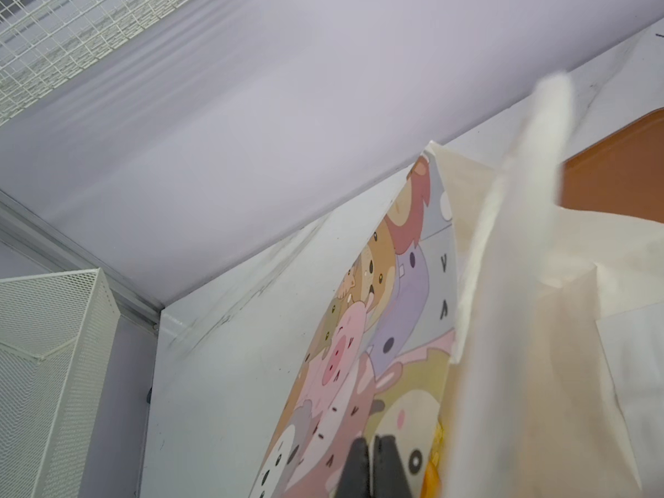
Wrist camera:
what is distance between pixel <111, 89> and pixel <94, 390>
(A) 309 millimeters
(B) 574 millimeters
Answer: (A) 309 millimeters
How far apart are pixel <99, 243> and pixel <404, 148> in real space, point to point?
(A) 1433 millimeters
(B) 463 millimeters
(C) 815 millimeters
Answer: (B) 463 millimeters
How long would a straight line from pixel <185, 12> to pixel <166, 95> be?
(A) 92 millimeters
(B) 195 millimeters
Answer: (A) 92 millimeters
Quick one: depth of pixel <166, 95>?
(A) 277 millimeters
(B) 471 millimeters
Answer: (B) 471 millimeters
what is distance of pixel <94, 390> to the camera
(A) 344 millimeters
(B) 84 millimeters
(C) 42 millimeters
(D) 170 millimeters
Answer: (A) 344 millimeters
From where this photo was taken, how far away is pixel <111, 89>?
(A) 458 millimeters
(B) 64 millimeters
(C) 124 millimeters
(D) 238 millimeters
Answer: (A) 458 millimeters
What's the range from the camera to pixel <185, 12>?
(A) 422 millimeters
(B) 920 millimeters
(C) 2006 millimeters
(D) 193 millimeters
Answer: (A) 422 millimeters
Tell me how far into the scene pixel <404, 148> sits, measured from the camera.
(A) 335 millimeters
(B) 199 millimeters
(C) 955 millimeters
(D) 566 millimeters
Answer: (D) 566 millimeters
